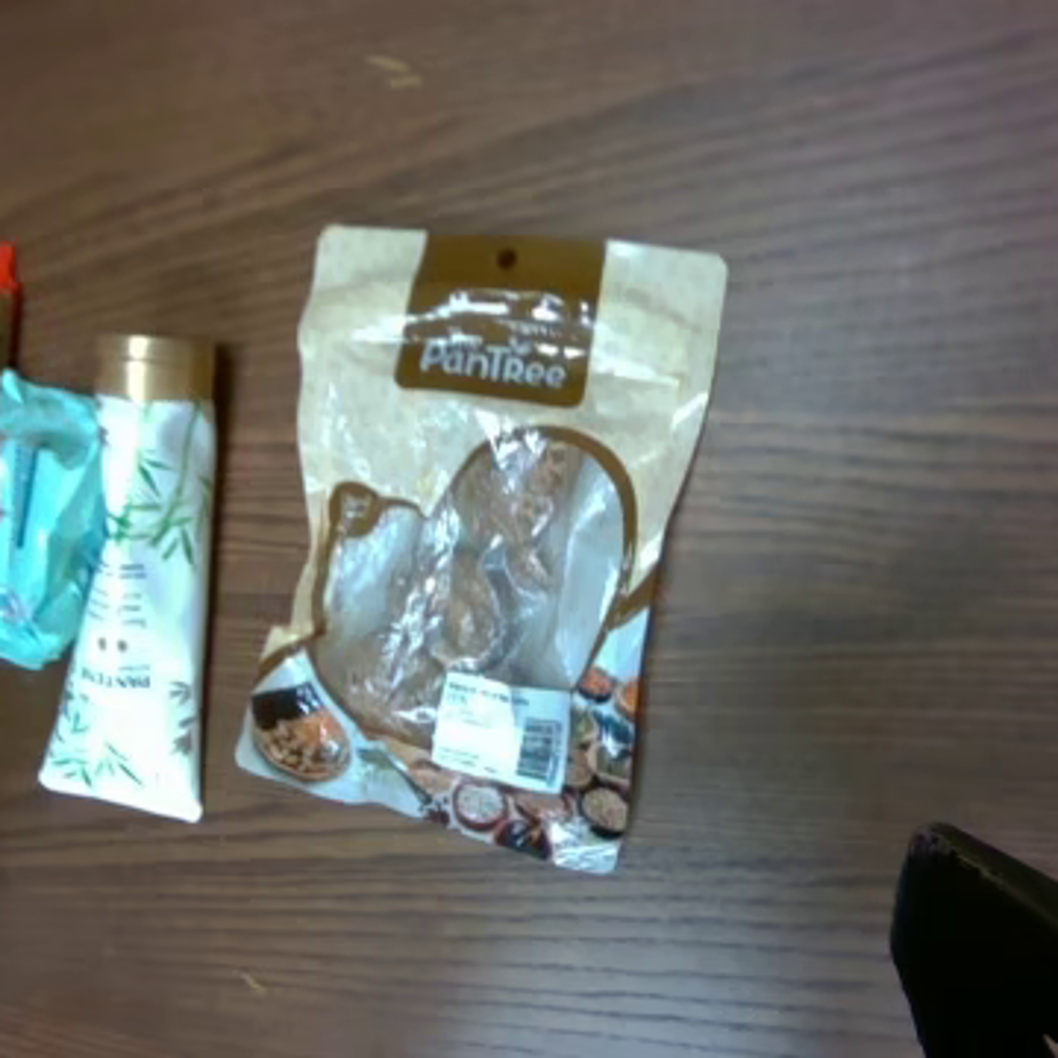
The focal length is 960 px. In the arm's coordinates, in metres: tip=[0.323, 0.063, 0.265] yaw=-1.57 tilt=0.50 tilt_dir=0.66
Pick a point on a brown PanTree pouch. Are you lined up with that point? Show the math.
Brown PanTree pouch: at (506, 354)
Going straight down, the gripper lands at: (672, 592)
Offset right in the image ~ -0.058 m
Offset up in the image ~ 0.088 m
Image right, in the arm's axes = (cos(yaw), sin(yaw)) = (cos(-1.57), sin(-1.57)) = (0.001, -1.000)
Image up, in the arm's axes = (-sin(yaw), cos(yaw)) = (1.000, 0.001)
Move = offset right * image right + offset up * image up = -0.058 * (0.001, -1.000) + 0.088 * (1.000, 0.001) = (0.088, 0.058) m
Target = tip + move = (0.323, 0.063) + (0.088, 0.058) = (0.411, 0.121) m
Length of the move = sqrt(0.088**2 + 0.058**2) = 0.105 m
Lined up (within 0.02 m)? 0.105 >= 0.02, so no
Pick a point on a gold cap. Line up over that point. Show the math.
Gold cap: at (154, 368)
Going straight down, the gripper lands at: (672, 592)
Offset right in the image ~ -0.198 m
Offset up in the image ~ 0.085 m
Image right, in the arm's axes = (cos(yaw), sin(yaw)) = (cos(-1.57), sin(-1.57)) = (0.001, -1.000)
Image up, in the arm's axes = (-sin(yaw), cos(yaw)) = (1.000, 0.001)
Move = offset right * image right + offset up * image up = -0.198 * (0.001, -1.000) + 0.085 * (1.000, 0.001) = (0.085, 0.198) m
Target = tip + move = (0.323, 0.063) + (0.085, 0.198) = (0.408, 0.261) m
Length of the move = sqrt(0.085**2 + 0.198**2) = 0.215 m
Already lined up (within 0.02 m)? 0.215 >= 0.02, so no
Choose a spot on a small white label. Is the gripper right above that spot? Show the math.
Small white label: at (501, 736)
Going straight down, the gripper lands at: (672, 592)
Offset right in the image ~ -0.058 m
Offset up in the image ~ -0.053 m
Image right, in the arm's axes = (cos(yaw), sin(yaw)) = (cos(-1.57), sin(-1.57)) = (0.001, -1.000)
Image up, in the arm's axes = (-sin(yaw), cos(yaw)) = (1.000, 0.001)
Move = offset right * image right + offset up * image up = -0.058 * (0.001, -1.000) + (-0.053) * (1.000, 0.001) = (-0.053, 0.058) m
Target = tip + move = (0.323, 0.063) + (-0.053, 0.058) = (0.270, 0.121) m
Length of the move = sqrt((-0.053)**2 + 0.058**2) = 0.079 m
Lined up (within 0.02 m)? 0.079 >= 0.02, so no
